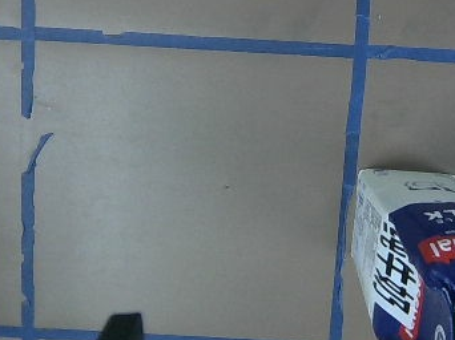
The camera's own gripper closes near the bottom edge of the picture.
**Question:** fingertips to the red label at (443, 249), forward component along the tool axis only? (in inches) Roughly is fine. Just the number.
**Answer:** 6

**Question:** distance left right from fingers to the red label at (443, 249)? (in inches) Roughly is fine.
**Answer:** right 3

